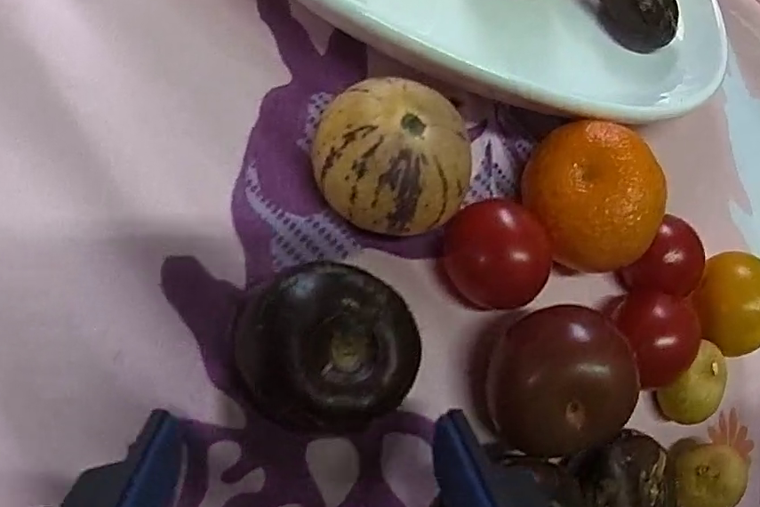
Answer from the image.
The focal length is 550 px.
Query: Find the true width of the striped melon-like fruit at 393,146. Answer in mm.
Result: Roughly 39 mm.
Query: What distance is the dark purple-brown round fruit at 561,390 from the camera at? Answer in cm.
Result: The camera is 11.4 cm from the dark purple-brown round fruit at 561,390.
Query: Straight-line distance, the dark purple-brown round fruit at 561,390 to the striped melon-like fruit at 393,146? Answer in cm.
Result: Around 6.9 cm.
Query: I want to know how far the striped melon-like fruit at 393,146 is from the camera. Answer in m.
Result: 0.123 m, roughly.
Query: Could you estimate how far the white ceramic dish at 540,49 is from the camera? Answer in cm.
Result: Close to 18.0 cm.
